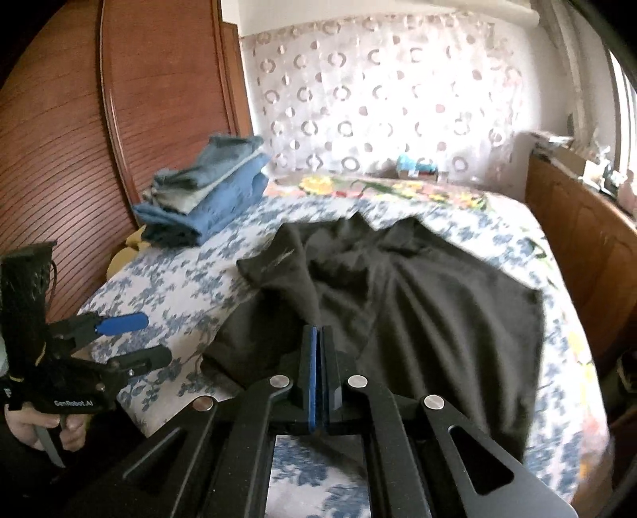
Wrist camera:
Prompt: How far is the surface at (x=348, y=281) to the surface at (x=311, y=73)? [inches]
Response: 81.3 inches

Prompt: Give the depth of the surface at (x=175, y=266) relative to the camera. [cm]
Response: 33.5 centimeters

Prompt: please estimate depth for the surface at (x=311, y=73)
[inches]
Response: 60.2 inches

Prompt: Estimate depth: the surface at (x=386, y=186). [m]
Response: 1.182 meters

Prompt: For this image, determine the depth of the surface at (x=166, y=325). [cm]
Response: 23.7 centimeters

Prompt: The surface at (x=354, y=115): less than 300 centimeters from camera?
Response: Yes

